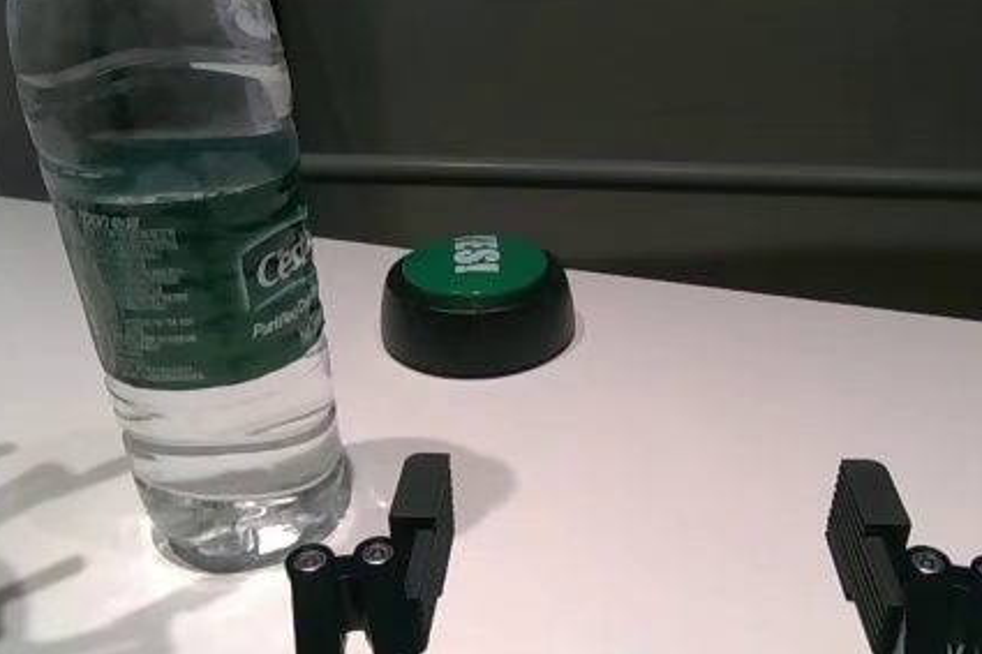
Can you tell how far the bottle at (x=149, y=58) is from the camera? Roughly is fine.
201 millimeters
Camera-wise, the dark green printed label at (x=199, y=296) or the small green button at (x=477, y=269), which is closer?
the dark green printed label
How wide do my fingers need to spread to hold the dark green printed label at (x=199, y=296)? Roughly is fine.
58 millimeters
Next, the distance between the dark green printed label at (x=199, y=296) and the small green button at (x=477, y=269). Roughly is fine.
162 millimeters
